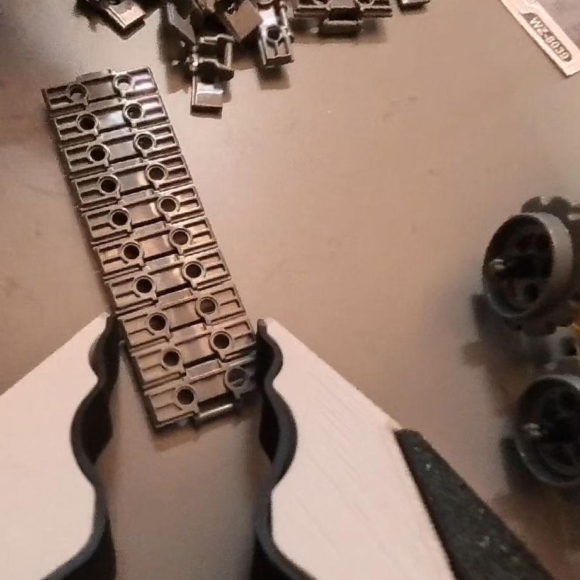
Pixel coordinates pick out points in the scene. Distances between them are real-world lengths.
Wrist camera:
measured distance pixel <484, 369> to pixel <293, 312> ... 65 millimetres
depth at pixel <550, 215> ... 163 millimetres
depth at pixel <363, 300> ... 177 millimetres
